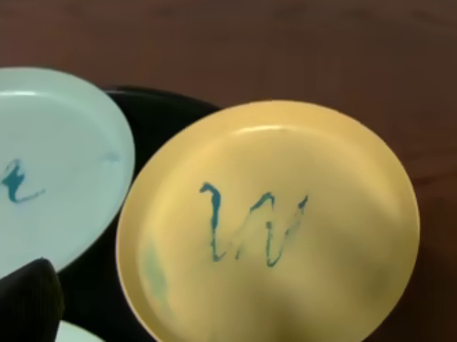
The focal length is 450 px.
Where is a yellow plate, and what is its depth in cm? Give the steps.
Location: (267, 246)
Opposite edges: (118, 237), (419, 237)
Size in the image = 419 − 118 = 301 px
Actual size ≈ 18.1 cm
Distance from the camera = focal length × actual size ÷ size in the image = 450 × 18.1 ÷ 301 = 27.1 cm
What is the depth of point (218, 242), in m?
0.287
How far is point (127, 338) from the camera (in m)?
0.254
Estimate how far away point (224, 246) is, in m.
0.285
